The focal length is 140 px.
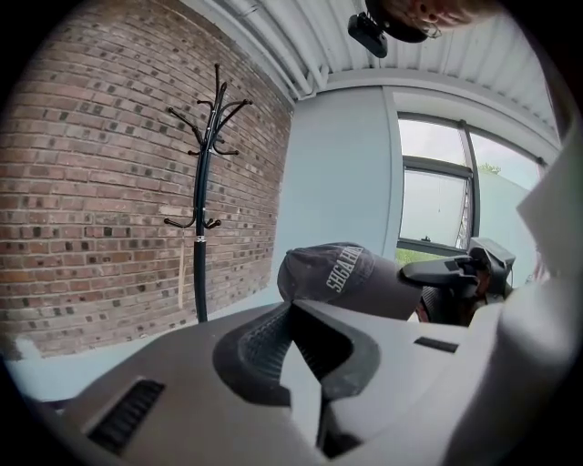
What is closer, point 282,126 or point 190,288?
point 190,288

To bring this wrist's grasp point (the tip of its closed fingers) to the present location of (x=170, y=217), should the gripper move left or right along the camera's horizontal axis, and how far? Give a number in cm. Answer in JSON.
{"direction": "left", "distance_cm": 67.0}

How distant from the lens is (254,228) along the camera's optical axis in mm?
1228

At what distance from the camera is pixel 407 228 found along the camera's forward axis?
3.976 feet

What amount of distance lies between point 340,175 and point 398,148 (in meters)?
0.63

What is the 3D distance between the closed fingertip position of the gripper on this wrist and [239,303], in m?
1.30

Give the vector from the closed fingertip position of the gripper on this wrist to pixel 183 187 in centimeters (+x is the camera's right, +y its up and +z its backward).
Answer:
(-62.3, 31.8, -53.2)

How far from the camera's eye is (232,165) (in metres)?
0.91

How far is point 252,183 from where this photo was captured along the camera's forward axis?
1.12m

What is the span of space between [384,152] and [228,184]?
139.2 centimetres

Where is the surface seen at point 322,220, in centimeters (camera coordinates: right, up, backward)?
(29.2, 12.5, -131.3)

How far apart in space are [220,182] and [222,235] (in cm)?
37.5

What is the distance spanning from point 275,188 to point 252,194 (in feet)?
1.14

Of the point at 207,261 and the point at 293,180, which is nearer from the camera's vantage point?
the point at 207,261

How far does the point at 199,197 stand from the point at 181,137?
0.46 metres

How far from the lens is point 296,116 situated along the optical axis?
1417 millimetres

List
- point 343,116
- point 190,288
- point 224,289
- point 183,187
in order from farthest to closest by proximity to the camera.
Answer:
point 343,116, point 224,289, point 190,288, point 183,187

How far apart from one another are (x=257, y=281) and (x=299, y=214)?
0.83 m

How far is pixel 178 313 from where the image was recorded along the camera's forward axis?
0.67 metres

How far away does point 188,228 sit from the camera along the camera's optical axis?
2.321 feet

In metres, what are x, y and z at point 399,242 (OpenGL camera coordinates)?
(1.140, -0.096, -1.244)

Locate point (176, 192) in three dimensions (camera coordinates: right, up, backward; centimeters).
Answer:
(-63.7, 22.7, -61.1)

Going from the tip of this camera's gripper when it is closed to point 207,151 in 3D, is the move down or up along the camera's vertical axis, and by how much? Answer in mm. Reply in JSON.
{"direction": "up", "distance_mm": 399}

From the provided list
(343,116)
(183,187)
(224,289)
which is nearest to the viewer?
(183,187)

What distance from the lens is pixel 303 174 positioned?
139.0cm

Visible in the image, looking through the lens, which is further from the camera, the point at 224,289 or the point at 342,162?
the point at 342,162

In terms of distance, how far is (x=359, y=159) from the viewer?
3.743ft
